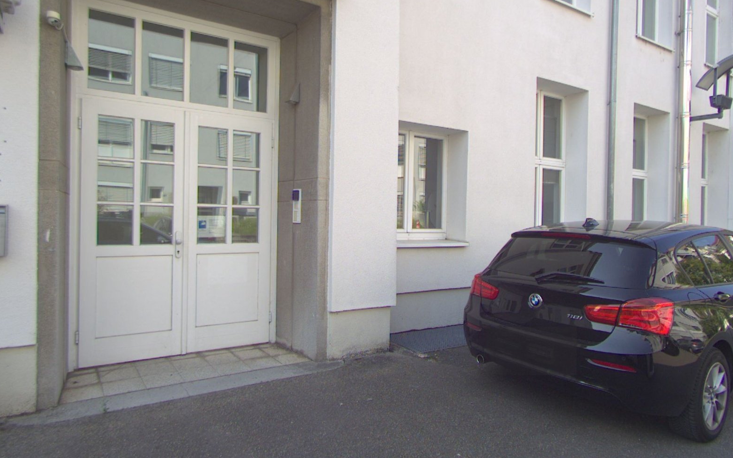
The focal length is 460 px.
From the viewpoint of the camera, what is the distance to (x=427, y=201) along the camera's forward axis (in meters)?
7.05

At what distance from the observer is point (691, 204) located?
10.2m

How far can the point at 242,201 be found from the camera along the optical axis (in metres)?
4.77

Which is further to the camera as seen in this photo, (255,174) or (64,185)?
(255,174)

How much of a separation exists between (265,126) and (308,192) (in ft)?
3.23

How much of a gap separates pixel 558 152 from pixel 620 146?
130 centimetres

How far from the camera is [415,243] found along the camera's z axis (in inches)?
226

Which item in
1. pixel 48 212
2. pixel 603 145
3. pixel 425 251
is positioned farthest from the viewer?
pixel 603 145

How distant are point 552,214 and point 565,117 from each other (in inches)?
63.8

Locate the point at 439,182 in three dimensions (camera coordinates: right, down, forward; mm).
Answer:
(1010, -630, 6554)

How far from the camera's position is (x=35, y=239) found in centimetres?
309

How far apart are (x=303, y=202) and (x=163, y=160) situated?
1.39 metres

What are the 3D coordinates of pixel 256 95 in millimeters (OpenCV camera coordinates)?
(-1226, -1417, 4994)

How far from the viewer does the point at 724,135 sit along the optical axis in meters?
11.0

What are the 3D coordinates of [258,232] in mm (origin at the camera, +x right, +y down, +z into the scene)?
(-1155, 38, 4867)

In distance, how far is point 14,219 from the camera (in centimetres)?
295

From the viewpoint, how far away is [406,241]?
5637 mm

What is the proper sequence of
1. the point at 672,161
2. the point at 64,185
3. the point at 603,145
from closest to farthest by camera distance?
the point at 64,185 < the point at 603,145 < the point at 672,161

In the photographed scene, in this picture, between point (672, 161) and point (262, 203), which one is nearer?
point (262, 203)

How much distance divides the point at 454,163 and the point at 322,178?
257cm

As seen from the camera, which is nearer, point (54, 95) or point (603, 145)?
point (54, 95)

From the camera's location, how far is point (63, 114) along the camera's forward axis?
12.4 ft

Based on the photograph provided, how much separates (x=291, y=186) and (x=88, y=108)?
1949 mm
